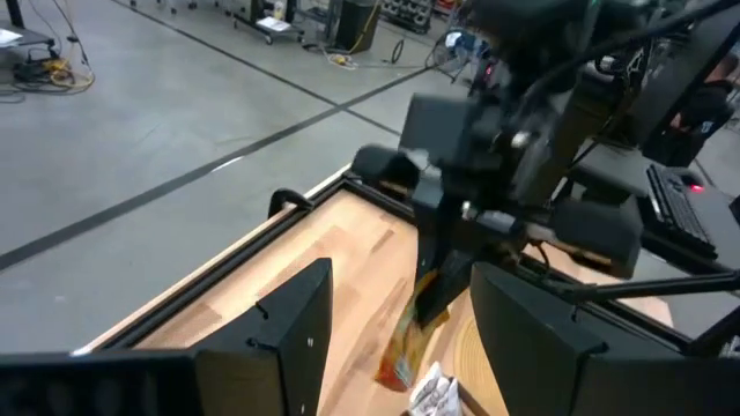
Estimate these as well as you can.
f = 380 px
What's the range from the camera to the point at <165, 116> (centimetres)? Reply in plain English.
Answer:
In this image, the depth of the point at <165, 116> is roughly 248.3 cm.
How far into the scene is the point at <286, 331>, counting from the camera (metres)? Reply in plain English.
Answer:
From where the picture was taken, the point at <286, 331> is about 0.065 m away.
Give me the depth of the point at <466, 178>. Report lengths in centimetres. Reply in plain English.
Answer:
The point at <466, 178> is at a depth of 22.8 cm.
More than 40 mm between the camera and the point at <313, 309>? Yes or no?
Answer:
yes
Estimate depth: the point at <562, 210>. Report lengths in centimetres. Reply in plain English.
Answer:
The point at <562, 210> lies at roughly 19.6 cm from the camera.
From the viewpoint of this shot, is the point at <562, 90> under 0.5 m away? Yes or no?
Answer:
yes
